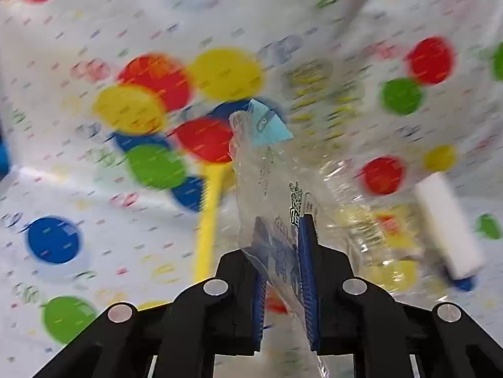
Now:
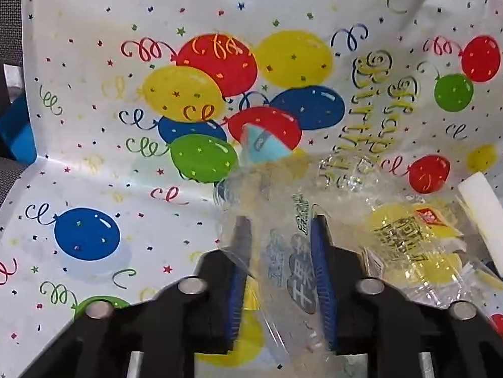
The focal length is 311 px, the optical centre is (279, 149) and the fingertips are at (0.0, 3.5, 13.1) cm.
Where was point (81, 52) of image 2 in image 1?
[41, 74]
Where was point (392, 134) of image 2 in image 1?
[338, 139]
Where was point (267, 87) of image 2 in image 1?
[205, 101]
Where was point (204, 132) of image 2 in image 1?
[153, 143]
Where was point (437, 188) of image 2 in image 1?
[393, 190]
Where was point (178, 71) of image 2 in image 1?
[124, 89]
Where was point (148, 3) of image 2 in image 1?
[94, 27]
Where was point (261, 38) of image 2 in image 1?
[195, 55]
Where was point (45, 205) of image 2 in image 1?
[18, 214]
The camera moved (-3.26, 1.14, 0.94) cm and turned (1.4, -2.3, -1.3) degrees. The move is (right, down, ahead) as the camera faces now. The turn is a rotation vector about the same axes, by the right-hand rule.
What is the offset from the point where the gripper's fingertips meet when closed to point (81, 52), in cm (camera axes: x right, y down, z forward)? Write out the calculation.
Same point in image 1: (41, 74)
Lens distortion: too large to triangulate
Depth by eye ~ 17.4 cm
Right of the camera ~ -13.5 cm
Down from the camera ~ -6.6 cm
From the fingertips = (right, down, depth) - fingertips = (-13.5, -6.6, 17.4) - (0.0, 3.5, 13.1) = (-13.5, -10.1, 4.3) cm
Is that point where the fingertips would close? no
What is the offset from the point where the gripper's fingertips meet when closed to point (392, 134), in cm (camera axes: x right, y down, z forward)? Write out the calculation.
Same point in image 1: (338, 139)
Lens distortion: too large to triangulate
Depth by eye ~ 24.3 cm
Right of the camera ~ 9.2 cm
Down from the camera ~ -1.2 cm
From the fingertips = (right, down, depth) - fingertips = (9.2, -1.2, 24.3) - (0.0, 3.5, 13.1) = (9.2, -4.7, 11.2) cm
Is that point where the fingertips would close? no
